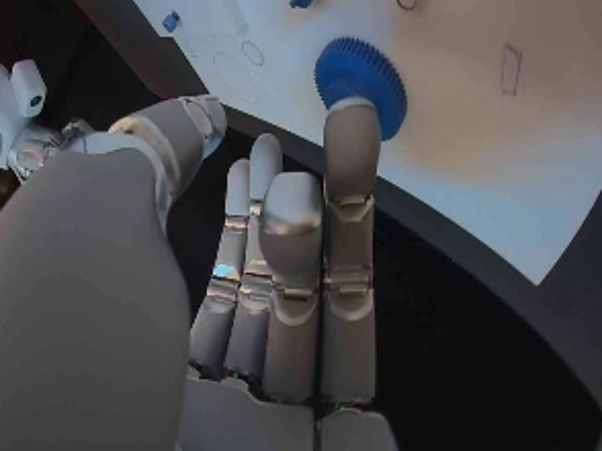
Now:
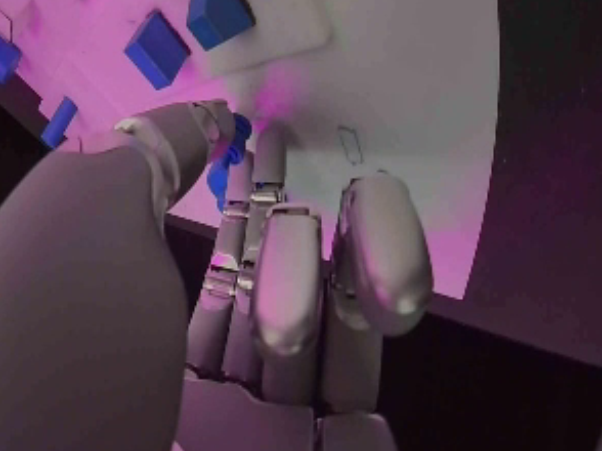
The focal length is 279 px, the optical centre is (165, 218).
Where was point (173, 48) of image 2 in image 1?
out of view
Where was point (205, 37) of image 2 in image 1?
out of view
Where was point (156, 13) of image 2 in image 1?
out of view
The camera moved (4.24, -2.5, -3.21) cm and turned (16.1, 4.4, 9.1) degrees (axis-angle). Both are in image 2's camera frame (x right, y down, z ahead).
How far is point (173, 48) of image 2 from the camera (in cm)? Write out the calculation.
Same point in image 1: out of view, so can't triangulate
Depth by eye ≈ 10.7 cm
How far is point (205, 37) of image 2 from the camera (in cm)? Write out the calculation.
Same point in image 1: out of view, so can't triangulate
Depth by eye ≈ 7.9 cm
